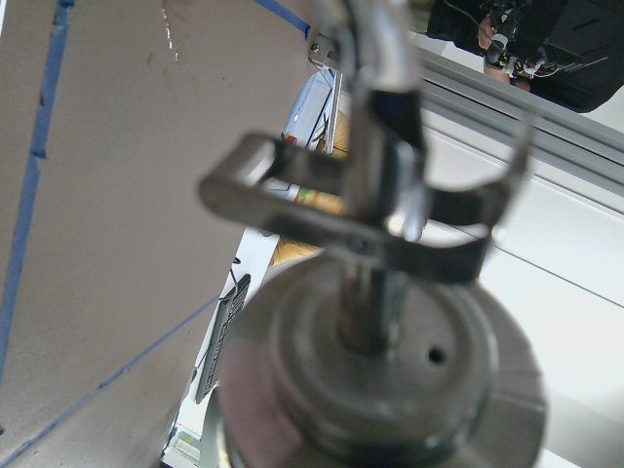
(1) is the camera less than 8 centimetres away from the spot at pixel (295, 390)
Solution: no
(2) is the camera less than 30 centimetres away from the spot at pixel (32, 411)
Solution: no
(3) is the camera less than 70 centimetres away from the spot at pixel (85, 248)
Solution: yes
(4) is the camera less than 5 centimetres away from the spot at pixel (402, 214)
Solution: no
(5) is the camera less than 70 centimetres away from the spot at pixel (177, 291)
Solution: yes
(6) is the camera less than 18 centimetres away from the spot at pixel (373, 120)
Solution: yes
